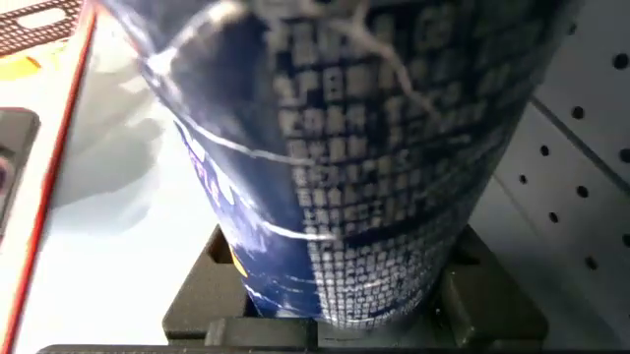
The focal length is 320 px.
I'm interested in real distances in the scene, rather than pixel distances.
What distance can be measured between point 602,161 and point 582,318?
0.079 meters

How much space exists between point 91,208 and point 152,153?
5.7cm

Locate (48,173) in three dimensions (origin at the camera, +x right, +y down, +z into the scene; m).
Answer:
(-0.204, -0.002, 0.245)

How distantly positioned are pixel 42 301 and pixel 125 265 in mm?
50

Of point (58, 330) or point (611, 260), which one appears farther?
point (58, 330)

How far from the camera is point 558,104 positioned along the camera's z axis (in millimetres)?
146

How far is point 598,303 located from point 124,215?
0.276m

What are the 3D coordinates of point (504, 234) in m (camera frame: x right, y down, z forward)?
(0.108, 0.033, 0.181)

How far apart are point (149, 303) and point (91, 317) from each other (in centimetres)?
3.4

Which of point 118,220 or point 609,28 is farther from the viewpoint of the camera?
point 118,220

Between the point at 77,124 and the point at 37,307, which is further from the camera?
the point at 77,124

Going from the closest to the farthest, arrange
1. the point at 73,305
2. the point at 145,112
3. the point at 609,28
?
the point at 609,28, the point at 73,305, the point at 145,112

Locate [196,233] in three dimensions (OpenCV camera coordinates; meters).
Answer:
(-0.075, 0.037, 0.206)

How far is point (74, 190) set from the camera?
0.778 ft

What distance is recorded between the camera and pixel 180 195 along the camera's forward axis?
224 mm

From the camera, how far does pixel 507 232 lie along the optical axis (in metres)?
0.182

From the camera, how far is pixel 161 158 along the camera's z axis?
9.63 inches

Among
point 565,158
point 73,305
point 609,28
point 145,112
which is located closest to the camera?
point 609,28

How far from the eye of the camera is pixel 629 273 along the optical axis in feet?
0.441

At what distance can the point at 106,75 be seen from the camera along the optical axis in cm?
31.5

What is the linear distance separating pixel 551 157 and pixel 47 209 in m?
0.319

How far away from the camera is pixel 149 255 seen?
201 millimetres

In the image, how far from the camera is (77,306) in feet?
0.617
